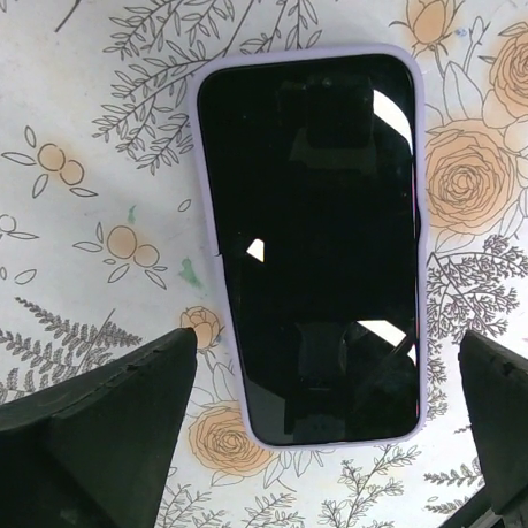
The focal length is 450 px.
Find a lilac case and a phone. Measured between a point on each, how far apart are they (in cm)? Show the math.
Lilac case: pixel (364, 48), depth ≈ 13.8 cm
Phone: pixel (307, 135), depth ≈ 14.6 cm
Gap in the image plane ≈ 3.0 cm
Depth gap = 14.6 − 13.8 = 0.8 cm
Total distance = √(gap in the image plane² + depth gap²) = √(3.0² + 0.8²) = 3.1 cm
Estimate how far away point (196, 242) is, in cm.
16.8
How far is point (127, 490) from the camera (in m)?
0.099
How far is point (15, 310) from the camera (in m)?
0.175
